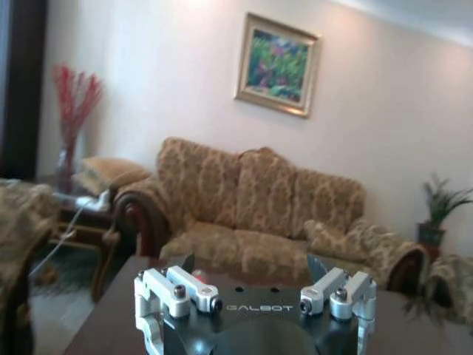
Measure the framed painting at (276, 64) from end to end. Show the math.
Actual span ≈ 79.2 cm
Opposite edges: (241, 58), (315, 71)
Span in pixels = √((315 − 241)² + (71 − 58)²) = 75 px
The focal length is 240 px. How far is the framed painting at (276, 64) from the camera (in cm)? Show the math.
Distance = focal length × actual span ÷ span in pixels = 240 × 79.2 ÷ 75 = 253.4 cm
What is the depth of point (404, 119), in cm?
271.4
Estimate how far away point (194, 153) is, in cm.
216.1
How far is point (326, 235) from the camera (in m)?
1.940
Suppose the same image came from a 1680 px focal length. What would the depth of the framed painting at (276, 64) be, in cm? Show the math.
Distance = focal length × actual span ÷ span in pixels = 1680 × 79.2 ÷ 75 = 1774.1 cm
